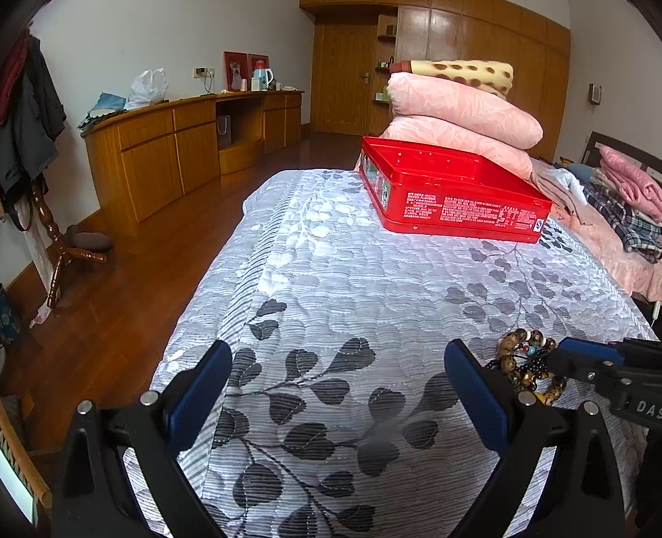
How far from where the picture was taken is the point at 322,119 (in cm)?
372.4

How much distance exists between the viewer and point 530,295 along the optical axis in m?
0.212

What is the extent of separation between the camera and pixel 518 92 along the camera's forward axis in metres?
2.133

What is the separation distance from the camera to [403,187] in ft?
0.838

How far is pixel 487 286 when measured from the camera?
222mm

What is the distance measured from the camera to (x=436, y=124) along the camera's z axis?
2.823 ft

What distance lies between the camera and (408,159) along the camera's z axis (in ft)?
1.483

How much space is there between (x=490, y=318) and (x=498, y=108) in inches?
38.81

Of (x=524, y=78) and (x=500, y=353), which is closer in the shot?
(x=500, y=353)

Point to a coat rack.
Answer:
[54, 239]

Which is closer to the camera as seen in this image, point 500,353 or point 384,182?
point 500,353

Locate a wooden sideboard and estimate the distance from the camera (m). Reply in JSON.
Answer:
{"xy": [185, 134], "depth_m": 1.283}

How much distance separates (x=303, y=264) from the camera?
0.235 m

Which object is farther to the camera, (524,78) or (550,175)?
(524,78)

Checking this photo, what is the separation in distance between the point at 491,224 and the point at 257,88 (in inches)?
91.63

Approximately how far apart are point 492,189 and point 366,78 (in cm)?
393.1

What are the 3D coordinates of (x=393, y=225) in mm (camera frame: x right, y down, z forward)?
(68, -48, 285)

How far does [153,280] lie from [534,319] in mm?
1174

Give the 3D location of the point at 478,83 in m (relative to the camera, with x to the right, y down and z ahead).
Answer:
(0.581, -0.743, 0.749)
